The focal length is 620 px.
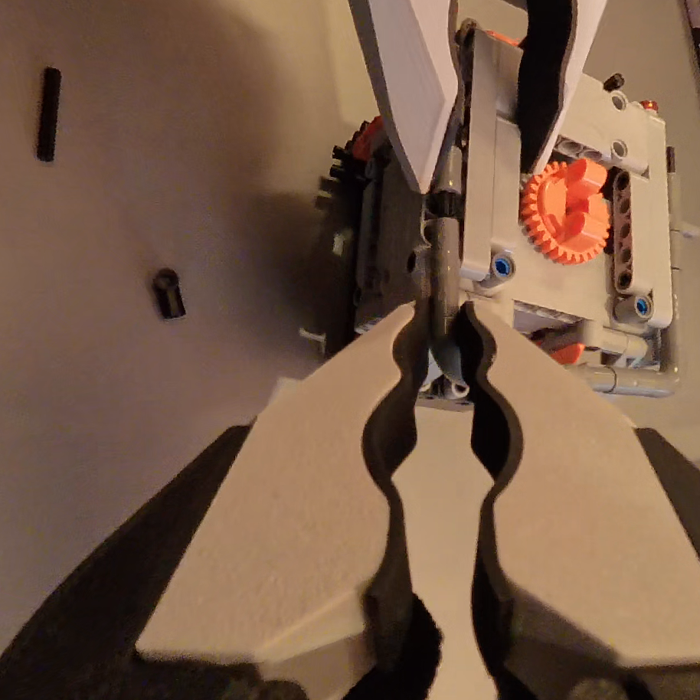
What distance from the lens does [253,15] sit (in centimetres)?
25.8

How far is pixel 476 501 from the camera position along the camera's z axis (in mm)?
257

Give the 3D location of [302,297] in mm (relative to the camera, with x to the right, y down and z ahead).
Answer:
(-16, -20, 244)

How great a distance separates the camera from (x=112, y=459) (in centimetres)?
21.0

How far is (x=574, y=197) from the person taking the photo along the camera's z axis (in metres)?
0.17

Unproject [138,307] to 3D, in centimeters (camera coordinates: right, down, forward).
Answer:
(-6.9, -1.4, 22.1)

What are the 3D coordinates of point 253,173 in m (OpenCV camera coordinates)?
(-0.034, -0.067, 0.246)

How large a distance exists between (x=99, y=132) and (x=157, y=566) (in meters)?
0.19

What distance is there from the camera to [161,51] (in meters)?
0.24

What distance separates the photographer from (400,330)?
4.64 inches

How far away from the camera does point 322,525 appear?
0.08 m

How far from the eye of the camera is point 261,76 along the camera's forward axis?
10.02 inches

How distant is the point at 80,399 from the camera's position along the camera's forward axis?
0.21m
